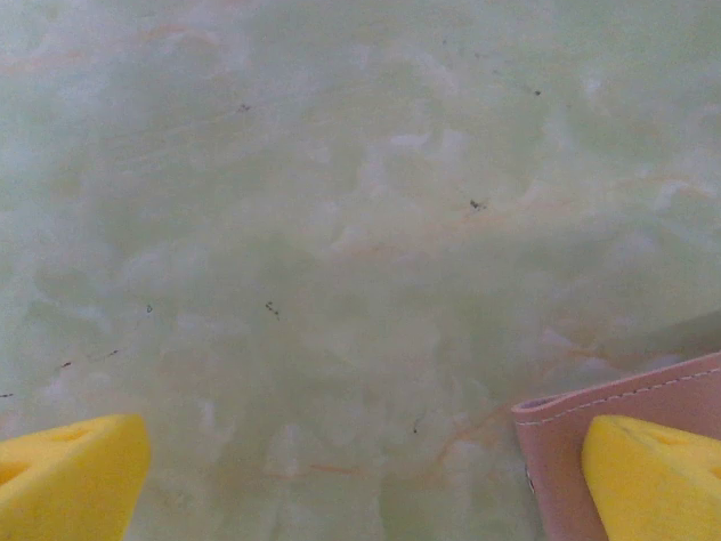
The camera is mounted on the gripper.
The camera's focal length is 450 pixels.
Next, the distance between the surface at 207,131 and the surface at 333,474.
roughly 8.6 centimeters
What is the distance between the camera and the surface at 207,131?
roughly 10.7 centimeters
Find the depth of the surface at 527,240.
roughly 10.3 centimeters
